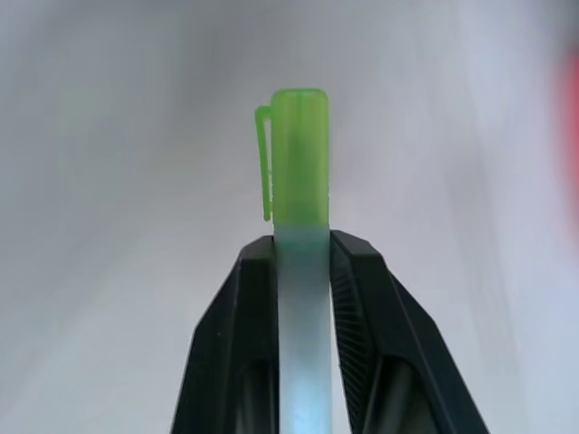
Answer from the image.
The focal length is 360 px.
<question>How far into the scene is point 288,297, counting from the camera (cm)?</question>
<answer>Its depth is about 9.3 centimetres.</answer>
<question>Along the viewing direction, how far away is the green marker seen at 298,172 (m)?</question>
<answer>0.090 metres, roughly.</answer>
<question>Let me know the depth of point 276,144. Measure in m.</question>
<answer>Looks like 0.091 metres.</answer>
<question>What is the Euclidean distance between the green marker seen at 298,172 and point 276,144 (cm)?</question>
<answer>The distance is about 0.9 centimetres.</answer>
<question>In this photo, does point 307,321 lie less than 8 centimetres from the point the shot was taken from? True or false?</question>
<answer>false</answer>
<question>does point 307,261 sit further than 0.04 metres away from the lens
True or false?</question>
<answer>true</answer>
